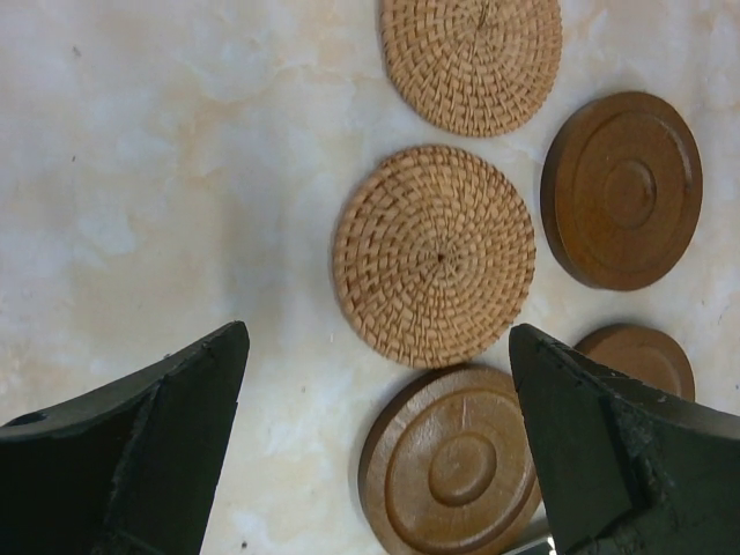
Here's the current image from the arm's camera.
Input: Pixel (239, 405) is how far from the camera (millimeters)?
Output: Roughly 197 mm from the viewpoint.
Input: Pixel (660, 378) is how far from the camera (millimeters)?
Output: Roughly 270 mm from the viewpoint.
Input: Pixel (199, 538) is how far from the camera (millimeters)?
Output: Roughly 112 mm from the viewpoint.
